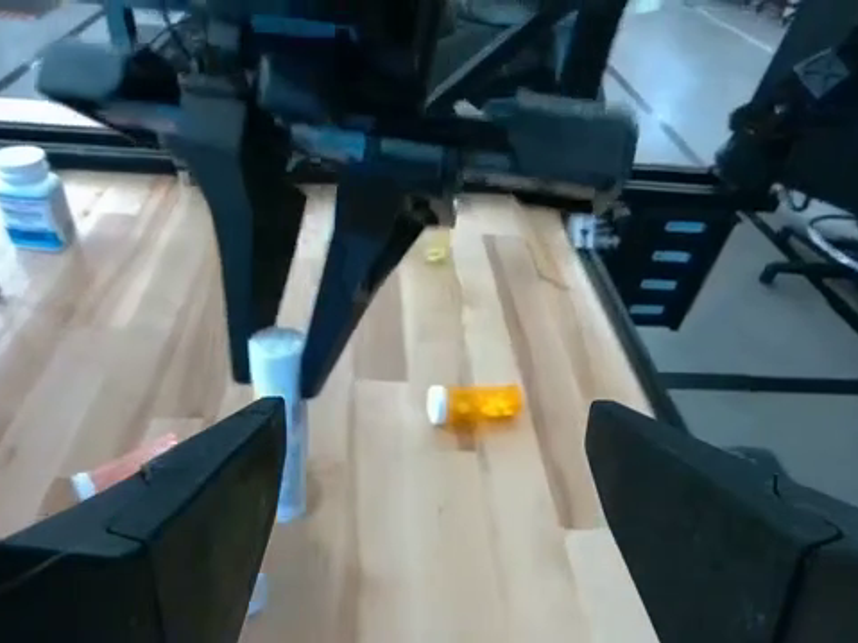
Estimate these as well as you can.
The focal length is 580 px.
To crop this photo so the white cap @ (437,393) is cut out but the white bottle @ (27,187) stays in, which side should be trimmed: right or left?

Right

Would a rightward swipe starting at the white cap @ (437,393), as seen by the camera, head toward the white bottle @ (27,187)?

No

